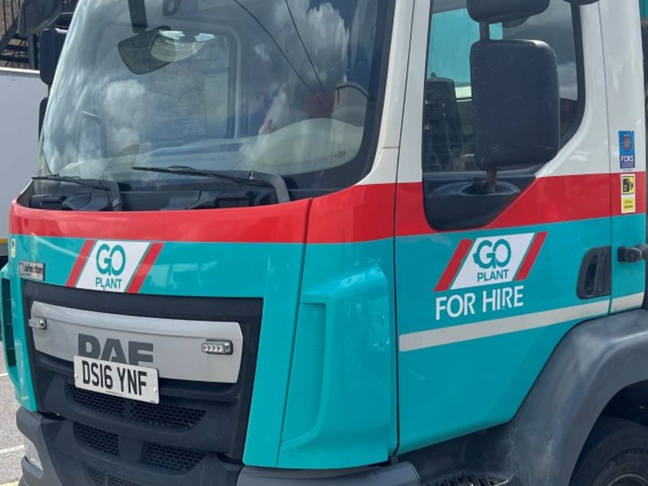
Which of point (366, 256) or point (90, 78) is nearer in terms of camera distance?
point (366, 256)

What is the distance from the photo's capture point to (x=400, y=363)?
3.10 m

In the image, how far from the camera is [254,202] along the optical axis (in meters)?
3.14

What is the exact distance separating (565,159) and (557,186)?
109 mm

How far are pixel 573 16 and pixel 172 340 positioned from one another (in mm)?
1745

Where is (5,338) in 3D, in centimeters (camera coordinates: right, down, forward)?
(-122, 38, 437)

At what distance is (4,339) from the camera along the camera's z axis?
4149mm

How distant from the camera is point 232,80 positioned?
345cm

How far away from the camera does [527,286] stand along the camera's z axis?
347cm

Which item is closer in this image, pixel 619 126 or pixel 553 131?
pixel 553 131

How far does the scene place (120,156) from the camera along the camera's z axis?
3.75 m

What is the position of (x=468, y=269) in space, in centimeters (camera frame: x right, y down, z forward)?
(45, 8, 328)

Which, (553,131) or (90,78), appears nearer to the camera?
(553,131)

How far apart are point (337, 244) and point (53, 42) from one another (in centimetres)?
231

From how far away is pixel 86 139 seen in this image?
3.93 metres

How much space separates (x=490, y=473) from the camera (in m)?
3.43

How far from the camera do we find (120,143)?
378 cm

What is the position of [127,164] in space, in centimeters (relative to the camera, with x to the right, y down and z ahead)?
(-64, -26, 370)

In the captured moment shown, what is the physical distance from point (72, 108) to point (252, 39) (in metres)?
0.95

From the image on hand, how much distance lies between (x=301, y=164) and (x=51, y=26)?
2.07 m

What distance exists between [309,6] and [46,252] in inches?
50.8
